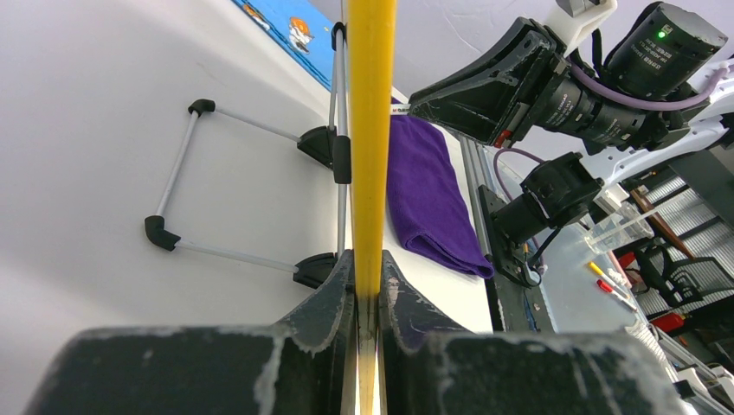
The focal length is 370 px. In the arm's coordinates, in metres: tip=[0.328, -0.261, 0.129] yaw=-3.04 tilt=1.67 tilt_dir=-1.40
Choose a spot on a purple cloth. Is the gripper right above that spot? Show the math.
Purple cloth: pixel (429, 213)
Going straight down, the gripper lands at: (246, 367)
Error right in the image ~ 0.169 m
Error up in the image ~ 0.220 m
Image right, in the arm's axes = (cos(yaw), sin(yaw)) = (cos(-3.04), sin(-3.04)) = (-0.995, -0.101)
Image up, in the arm's axes = (-sin(yaw), cos(yaw)) = (0.101, -0.995)
Move = error right * image right + error up * image up = 0.169 * (-0.995, -0.101) + 0.220 * (0.101, -0.995) = (-0.146, -0.236) m
Target = tip + move = (0.328, -0.261) + (-0.146, -0.236) = (0.182, -0.497) m
Distance to move = sqrt((-0.146)**2 + (-0.236)**2) = 0.278 m
Lined up (within 0.02 m)? 0.278 >= 0.02, so no
